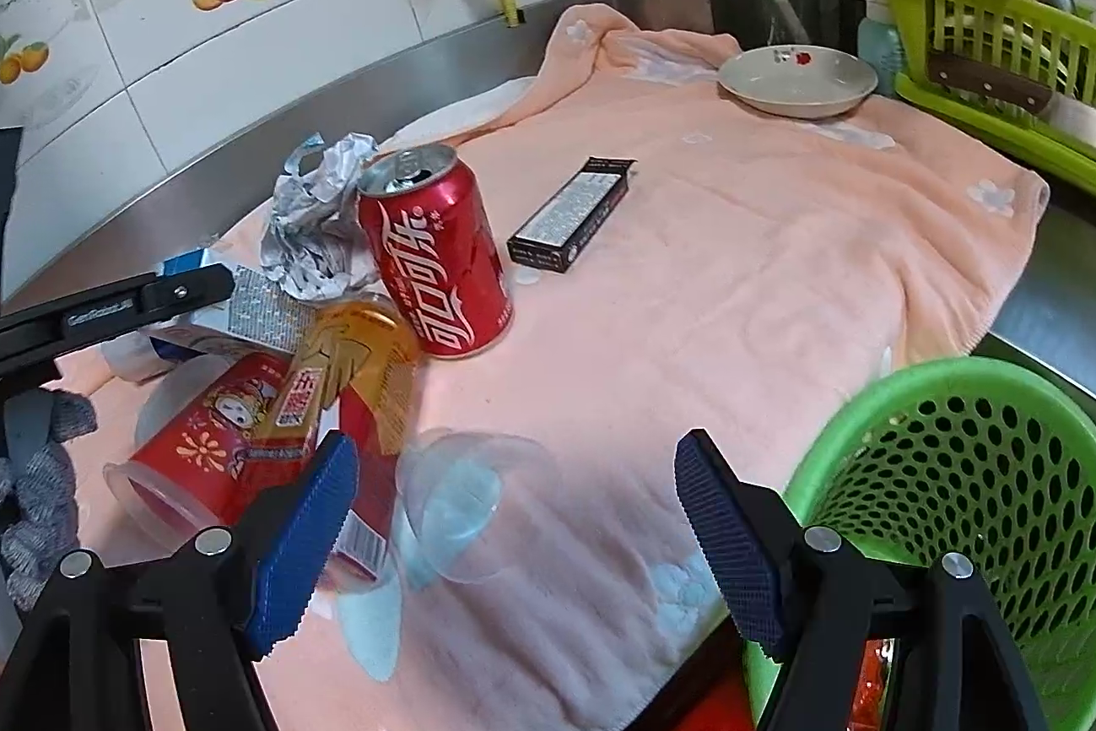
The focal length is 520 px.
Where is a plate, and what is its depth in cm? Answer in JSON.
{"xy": [788, 80], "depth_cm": 48.6}
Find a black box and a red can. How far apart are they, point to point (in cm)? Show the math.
Black box: at (572, 218), depth ≈ 35.9 cm
Red can: at (422, 213), depth ≈ 24.1 cm
Gap across the image ≈ 8.6 cm
Depth gap = 35.9 − 24.1 = 11.8 cm
Straight-line distance = √(gap across the image² + depth gap²) = √(8.6² + 11.8²) = 14.6 cm
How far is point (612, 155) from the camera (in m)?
0.46
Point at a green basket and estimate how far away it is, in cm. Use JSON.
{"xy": [891, 453], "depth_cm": 26.0}
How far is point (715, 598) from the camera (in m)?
0.19
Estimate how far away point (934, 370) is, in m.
0.22
